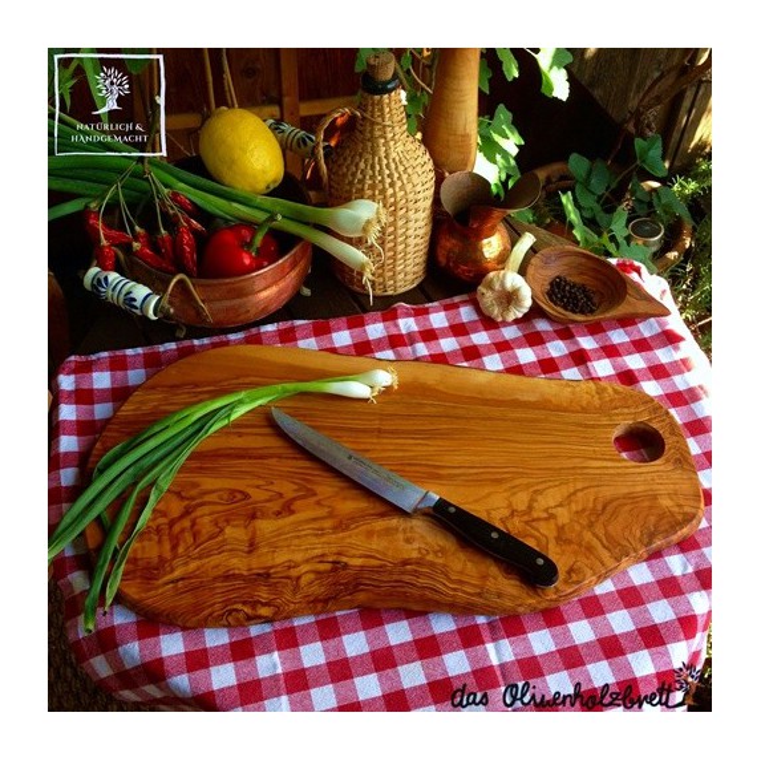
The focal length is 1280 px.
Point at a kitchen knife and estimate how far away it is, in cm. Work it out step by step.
Position in the image: (421, 501)
Edge pixels: (272, 416), (557, 578)
Size in the image = sqrt((557 - 272)**2 + (578 - 416)**2) = 328 px
Real size ~ 27.6 cm
Depth = focal length * real size / size in the image = 1280 * 27.6 / 328 = 107.7 cm
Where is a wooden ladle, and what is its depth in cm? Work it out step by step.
Position in the image: (594, 279)
Edge pixels: (521, 263), (670, 312)
Size in the image = sqrt((670 - 521)**2 + (312 - 263)**2) = 157 px
Real size ~ 15.7 cm
Depth = focal length * real size / size in the image = 1280 * 15.7 / 157 = 128.0 cm
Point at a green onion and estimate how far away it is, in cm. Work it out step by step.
Position in the image: (162, 468)
Edge pixels: (48, 555), (383, 369)
Size in the image = sqrt((383 - 48)**2 + (555 - 369)**2) = 383 px
Real size ~ 32.7 cm
Depth = focal length * real size / size in the image = 1280 * 32.7 / 383 = 109.3 cm
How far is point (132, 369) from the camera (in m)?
1.224
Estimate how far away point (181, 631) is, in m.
1.047
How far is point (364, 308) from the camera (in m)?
1.294
